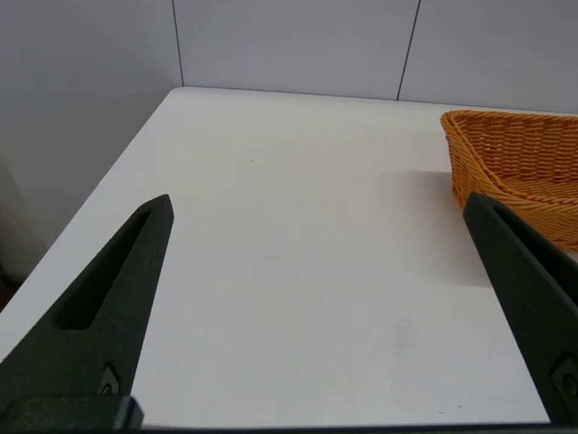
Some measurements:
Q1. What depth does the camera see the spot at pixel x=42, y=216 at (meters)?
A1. 0.952 m

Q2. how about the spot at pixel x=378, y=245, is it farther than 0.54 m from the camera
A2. no

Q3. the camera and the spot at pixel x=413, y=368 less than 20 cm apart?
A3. no

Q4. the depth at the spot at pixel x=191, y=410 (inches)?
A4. 10.5 in

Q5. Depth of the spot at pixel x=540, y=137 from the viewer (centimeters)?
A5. 48.8 cm

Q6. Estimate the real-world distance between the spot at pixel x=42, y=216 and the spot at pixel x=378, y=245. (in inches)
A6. 34.8 in

